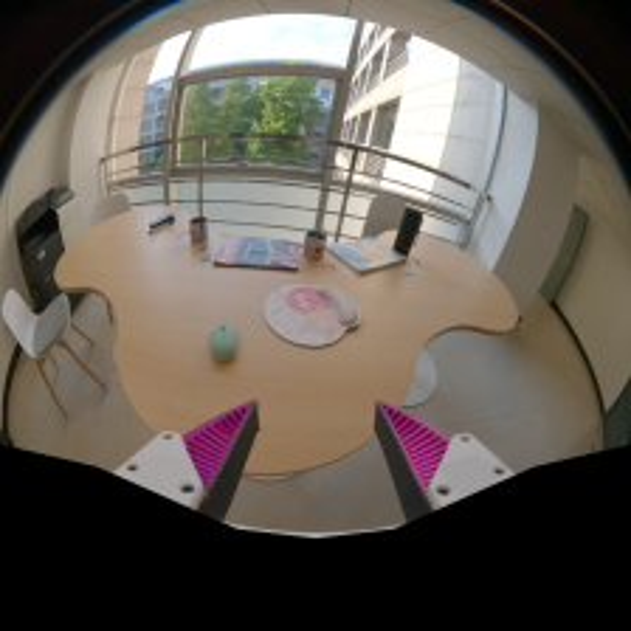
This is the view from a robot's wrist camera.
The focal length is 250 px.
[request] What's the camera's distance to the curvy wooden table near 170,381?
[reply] About 16.2 inches.
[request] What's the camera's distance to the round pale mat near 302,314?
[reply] About 24.3 inches.
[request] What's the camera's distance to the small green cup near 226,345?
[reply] About 18.4 inches.
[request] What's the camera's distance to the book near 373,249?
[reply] About 37.9 inches.
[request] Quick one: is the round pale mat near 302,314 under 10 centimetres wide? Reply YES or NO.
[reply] NO
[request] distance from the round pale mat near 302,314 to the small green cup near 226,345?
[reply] Roughly 8.5 inches in a straight line.
